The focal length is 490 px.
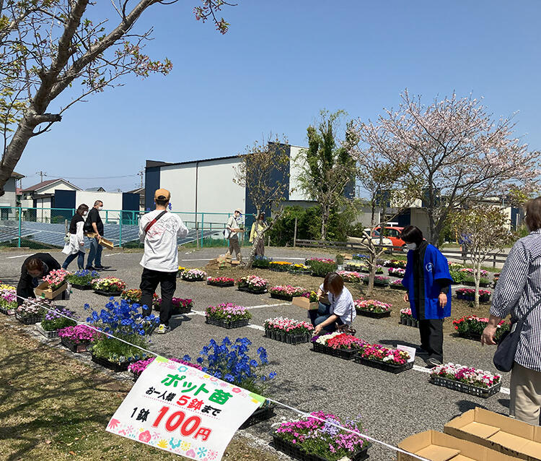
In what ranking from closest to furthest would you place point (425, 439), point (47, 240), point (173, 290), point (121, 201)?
point (425, 439) < point (173, 290) < point (47, 240) < point (121, 201)

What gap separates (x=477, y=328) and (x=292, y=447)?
541 centimetres

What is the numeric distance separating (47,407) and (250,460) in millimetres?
2129

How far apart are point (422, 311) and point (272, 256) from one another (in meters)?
16.6

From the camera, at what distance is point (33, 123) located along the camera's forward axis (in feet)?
12.6

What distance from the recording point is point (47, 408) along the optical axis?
177 inches

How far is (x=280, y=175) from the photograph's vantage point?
37.4 metres

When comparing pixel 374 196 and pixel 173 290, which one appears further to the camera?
pixel 374 196

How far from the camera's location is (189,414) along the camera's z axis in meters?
2.75

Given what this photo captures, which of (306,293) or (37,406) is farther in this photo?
(306,293)

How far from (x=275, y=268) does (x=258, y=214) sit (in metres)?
1.88

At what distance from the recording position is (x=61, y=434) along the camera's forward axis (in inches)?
155

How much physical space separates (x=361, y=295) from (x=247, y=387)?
8048 mm

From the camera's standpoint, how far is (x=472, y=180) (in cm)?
1831

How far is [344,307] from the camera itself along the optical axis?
694cm

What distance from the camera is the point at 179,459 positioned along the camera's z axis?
3664 mm

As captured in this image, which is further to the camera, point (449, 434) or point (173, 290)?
point (173, 290)

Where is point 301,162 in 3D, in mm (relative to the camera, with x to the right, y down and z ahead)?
(2265, -5037, 35844)

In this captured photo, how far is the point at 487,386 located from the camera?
5.31m

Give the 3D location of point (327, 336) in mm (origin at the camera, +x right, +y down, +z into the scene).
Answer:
(816, 1504, 6906)

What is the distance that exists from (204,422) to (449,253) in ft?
97.9

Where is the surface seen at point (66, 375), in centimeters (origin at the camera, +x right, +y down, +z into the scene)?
(-229, 162, 544)

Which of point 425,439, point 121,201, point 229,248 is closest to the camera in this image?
point 425,439
